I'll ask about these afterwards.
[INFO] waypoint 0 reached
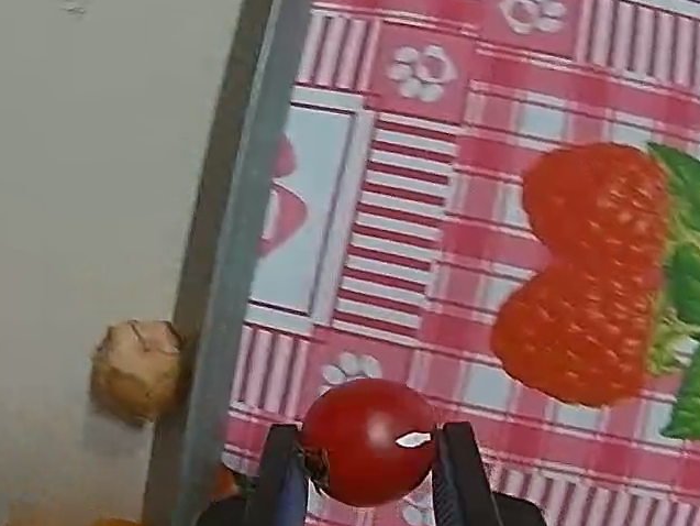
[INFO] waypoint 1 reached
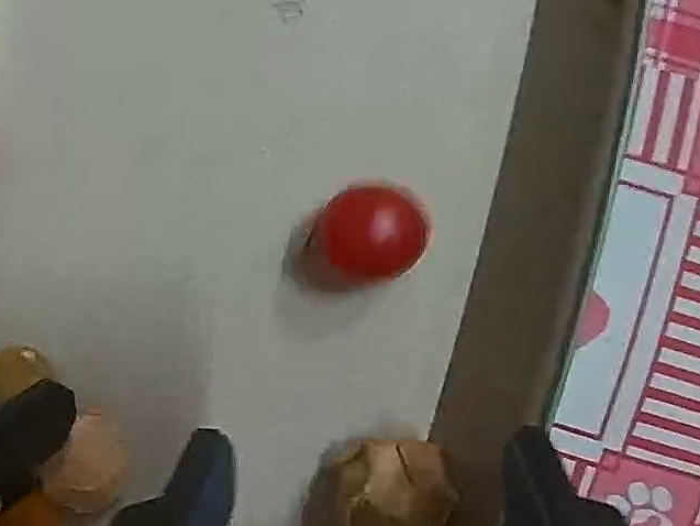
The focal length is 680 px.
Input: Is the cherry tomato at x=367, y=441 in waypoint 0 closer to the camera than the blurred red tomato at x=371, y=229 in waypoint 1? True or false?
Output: True.
